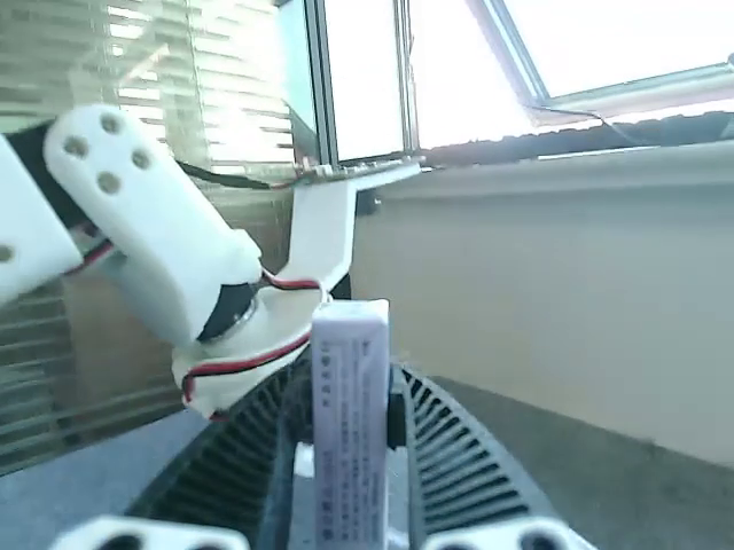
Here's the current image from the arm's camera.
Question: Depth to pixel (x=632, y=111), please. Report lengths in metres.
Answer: 1.020

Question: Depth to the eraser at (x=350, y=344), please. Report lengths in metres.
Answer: 0.111

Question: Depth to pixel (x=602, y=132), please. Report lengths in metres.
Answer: 0.465

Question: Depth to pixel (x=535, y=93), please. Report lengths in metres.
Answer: 1.144

